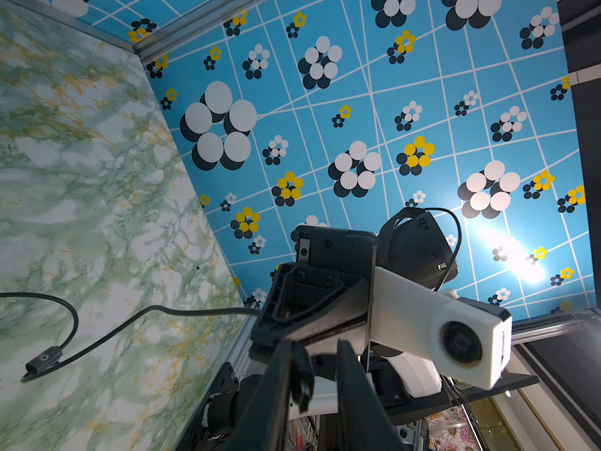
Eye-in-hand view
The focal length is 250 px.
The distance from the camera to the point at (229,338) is 0.67 meters.
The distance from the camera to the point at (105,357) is 0.39 meters.
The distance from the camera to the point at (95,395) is 0.37 meters.
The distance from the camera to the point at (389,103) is 0.62 meters.
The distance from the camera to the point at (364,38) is 0.59 meters.
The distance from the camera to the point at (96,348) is 0.38 meters.
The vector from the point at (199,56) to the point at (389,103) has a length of 0.51 meters.
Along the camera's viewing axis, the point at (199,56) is 0.66 meters out.
